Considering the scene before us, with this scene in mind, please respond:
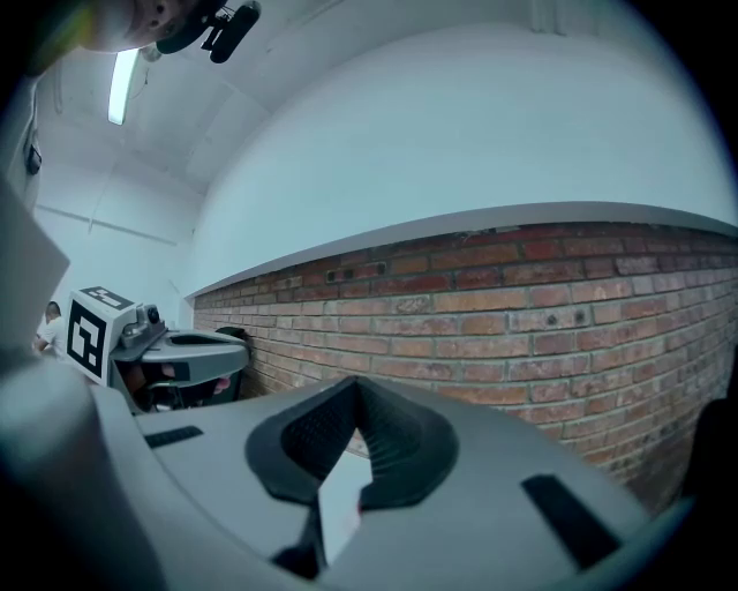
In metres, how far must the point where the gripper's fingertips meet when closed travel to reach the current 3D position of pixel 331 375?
0.519

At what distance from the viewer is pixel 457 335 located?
1.314 feet

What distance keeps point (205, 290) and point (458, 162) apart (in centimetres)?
172.5

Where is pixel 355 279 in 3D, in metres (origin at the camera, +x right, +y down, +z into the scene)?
(-0.022, -0.048, 0.563)

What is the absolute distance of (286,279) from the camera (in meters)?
0.737

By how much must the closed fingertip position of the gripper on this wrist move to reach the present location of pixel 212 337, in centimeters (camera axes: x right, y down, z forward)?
(-16.3, -0.4, 5.2)

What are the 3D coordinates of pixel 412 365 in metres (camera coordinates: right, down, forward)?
(0.135, 0.192, 0.444)

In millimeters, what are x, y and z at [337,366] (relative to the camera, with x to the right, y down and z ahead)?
(-85, 241, 557)

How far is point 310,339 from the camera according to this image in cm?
62.8

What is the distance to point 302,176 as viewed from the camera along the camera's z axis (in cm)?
56.7

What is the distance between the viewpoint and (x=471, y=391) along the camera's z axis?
0.361 m

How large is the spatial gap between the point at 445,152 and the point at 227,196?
1.495 metres

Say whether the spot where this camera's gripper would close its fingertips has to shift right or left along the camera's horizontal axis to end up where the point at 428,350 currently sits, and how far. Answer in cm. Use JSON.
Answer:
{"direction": "right", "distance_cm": 18.0}

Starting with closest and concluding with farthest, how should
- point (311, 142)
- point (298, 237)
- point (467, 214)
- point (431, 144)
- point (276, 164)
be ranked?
1. point (467, 214)
2. point (431, 144)
3. point (298, 237)
4. point (311, 142)
5. point (276, 164)

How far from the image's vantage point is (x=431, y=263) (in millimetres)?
452

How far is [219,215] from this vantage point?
1.065 metres

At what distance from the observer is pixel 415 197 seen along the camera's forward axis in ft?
1.150

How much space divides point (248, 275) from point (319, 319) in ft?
1.543

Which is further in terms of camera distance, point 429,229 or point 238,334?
point 238,334

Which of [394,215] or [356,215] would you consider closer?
[394,215]

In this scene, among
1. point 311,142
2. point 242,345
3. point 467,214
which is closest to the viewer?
point 242,345

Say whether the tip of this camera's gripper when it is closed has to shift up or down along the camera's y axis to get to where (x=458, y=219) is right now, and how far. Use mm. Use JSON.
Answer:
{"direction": "up", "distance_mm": 214}

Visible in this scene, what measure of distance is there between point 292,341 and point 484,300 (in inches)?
26.95

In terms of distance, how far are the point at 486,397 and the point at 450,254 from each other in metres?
0.379

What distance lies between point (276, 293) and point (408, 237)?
637 mm

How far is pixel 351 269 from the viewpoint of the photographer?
576mm

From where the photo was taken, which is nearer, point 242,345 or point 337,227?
point 242,345
